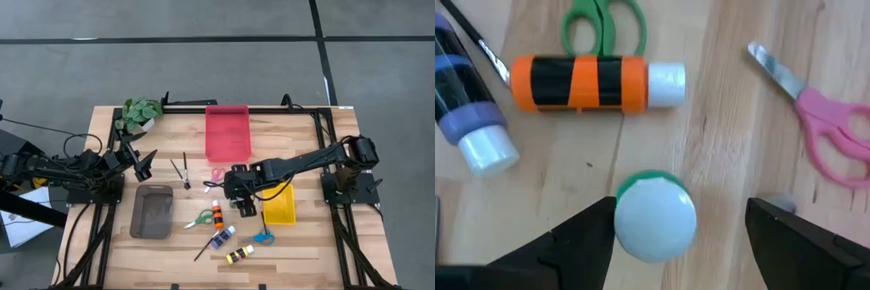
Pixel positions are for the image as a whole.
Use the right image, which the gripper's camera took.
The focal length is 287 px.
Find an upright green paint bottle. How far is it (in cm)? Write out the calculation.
Pixel: (654, 214)
Endpoints: (614, 216), (697, 216)
Span in the image = 697 − 614 = 83 px
Real span ≈ 2.8 cm
Depth = focal length × real span ÷ span in the image = 287 × 2.8 ÷ 83 = 9.7 cm
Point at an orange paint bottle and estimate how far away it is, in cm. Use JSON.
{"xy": [593, 83], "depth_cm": 16.3}
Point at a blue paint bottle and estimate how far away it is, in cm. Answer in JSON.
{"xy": [452, 86], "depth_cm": 15.9}
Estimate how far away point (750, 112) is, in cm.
19.7
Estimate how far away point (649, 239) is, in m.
0.10
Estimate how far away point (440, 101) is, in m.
0.16
